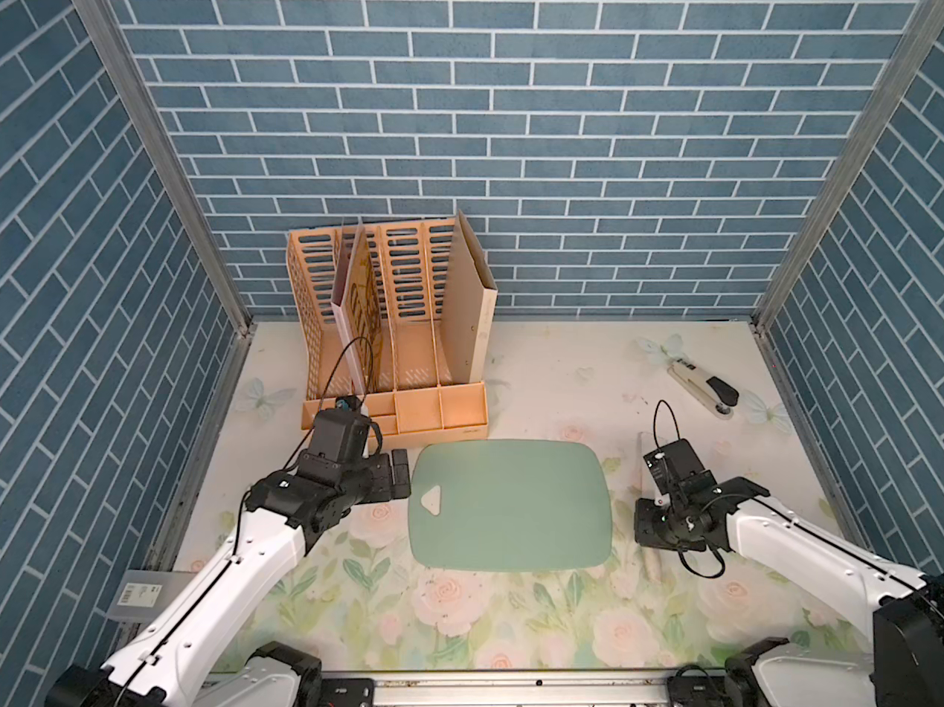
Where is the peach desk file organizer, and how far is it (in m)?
(398, 322), 1.206 m
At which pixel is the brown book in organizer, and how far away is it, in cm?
(355, 294), 90.1 cm
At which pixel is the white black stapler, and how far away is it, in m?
(711, 392), 1.074 m
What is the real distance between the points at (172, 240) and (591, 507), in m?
0.90
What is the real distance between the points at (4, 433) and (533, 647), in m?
0.74
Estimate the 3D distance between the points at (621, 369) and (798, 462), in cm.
36.7
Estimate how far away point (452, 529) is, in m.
0.92
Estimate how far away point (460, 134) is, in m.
0.94
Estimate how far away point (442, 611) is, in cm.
83.7
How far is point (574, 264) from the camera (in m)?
1.16
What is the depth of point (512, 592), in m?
0.86
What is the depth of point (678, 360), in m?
1.13
